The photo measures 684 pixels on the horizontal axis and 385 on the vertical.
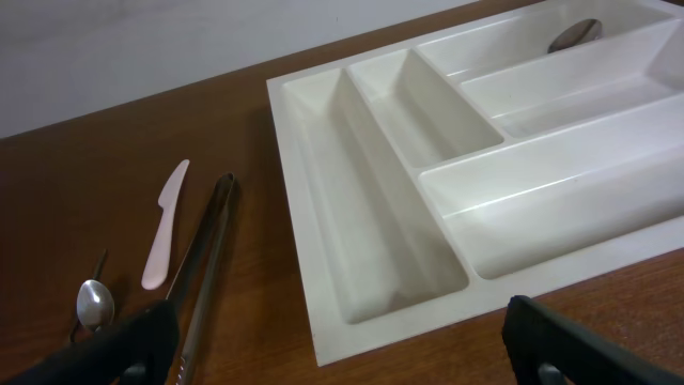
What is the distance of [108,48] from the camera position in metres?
0.50

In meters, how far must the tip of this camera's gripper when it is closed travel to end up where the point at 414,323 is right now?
0.09

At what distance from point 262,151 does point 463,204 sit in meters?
0.23

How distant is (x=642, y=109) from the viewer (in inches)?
10.37

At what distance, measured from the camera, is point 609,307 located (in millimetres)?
209

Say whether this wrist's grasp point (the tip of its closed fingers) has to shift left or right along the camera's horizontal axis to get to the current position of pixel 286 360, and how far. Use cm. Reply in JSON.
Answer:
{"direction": "left", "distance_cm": 3.6}

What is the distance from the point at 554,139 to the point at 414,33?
1.134 feet

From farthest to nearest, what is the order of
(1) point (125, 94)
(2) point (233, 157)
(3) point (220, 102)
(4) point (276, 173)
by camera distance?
(1) point (125, 94)
(3) point (220, 102)
(2) point (233, 157)
(4) point (276, 173)

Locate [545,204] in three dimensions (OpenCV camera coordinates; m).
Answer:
(0.159, 0.009, 0.271)

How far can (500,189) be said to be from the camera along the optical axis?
0.909 feet

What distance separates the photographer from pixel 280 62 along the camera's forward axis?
552 millimetres

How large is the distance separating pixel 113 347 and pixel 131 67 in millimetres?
573

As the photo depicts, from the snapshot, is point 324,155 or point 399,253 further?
point 324,155

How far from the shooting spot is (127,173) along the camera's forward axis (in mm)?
409

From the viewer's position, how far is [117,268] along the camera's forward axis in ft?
1.00

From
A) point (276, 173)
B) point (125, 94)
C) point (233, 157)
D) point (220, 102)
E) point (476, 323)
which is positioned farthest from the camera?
point (125, 94)

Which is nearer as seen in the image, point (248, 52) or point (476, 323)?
point (476, 323)

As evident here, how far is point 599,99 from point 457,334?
29.6cm

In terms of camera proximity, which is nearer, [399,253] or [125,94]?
[399,253]

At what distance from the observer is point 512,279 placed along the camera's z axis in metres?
0.18

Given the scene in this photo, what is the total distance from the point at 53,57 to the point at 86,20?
0.246ft

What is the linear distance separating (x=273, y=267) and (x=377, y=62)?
260mm

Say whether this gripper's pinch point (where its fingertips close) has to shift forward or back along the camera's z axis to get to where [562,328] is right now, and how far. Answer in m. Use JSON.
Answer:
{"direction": "back", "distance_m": 0.023}

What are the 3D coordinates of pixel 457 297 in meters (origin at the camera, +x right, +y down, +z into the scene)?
(0.060, 0.055, 0.181)

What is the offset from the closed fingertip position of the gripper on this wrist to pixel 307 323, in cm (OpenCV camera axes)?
(-2.4, 5.6, 14.3)

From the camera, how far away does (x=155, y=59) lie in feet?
1.71

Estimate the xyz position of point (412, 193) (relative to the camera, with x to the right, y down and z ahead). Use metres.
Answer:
(0.049, 0.000, 0.249)
